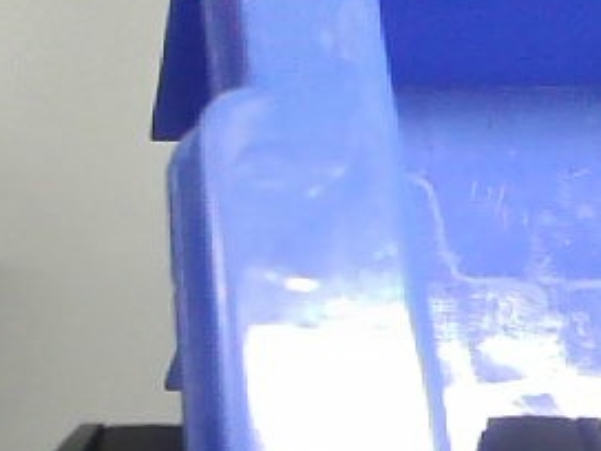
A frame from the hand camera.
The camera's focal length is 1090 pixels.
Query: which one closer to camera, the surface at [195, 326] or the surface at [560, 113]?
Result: surface at [195, 326]
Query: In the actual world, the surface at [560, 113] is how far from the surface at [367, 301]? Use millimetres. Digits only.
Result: 232
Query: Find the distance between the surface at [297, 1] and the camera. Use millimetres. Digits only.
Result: 102
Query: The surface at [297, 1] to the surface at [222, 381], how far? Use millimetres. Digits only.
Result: 36
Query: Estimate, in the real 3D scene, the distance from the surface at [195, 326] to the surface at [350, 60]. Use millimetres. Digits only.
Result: 29
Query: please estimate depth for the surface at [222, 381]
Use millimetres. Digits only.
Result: 97
